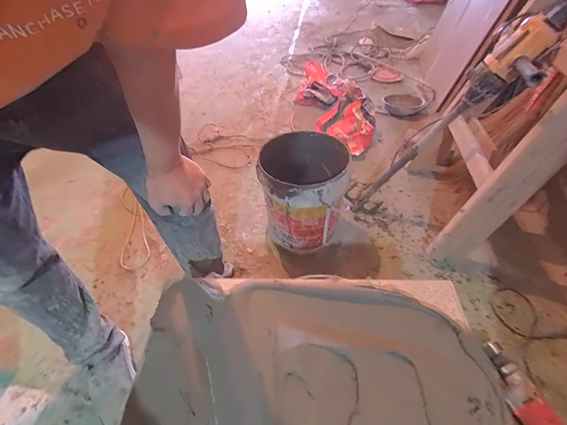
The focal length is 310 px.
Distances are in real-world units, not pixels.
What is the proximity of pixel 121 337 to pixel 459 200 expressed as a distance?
132.8cm

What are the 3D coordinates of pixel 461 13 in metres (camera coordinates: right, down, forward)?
(1.082, -1.209, 1.850)

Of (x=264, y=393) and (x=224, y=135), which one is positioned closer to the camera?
(x=264, y=393)

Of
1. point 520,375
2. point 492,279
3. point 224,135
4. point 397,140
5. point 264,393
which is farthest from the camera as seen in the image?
point 224,135

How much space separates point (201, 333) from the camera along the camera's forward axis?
56.4 cm

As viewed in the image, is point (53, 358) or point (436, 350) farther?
point (53, 358)

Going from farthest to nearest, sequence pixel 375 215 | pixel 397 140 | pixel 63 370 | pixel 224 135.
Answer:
pixel 224 135, pixel 397 140, pixel 375 215, pixel 63 370

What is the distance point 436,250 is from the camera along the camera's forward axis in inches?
42.67

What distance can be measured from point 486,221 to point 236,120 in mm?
1303

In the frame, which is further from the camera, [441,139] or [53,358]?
[441,139]

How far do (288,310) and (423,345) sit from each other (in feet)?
0.779

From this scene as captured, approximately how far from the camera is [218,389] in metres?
0.510

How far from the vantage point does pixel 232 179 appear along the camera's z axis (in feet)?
4.671

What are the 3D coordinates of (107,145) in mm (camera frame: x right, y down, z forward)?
(-312, -119, 544)

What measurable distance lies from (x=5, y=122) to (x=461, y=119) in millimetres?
1241

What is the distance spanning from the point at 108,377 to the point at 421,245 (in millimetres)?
1049

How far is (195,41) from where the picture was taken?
0.330 m

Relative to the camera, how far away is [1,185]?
536 millimetres

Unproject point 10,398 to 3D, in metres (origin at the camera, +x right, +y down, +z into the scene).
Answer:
(-0.733, 0.499, 0.832)

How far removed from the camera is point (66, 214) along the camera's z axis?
4.071 ft

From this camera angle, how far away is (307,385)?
50.1 cm

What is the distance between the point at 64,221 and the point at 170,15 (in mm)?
1207

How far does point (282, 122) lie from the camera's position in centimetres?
175.1
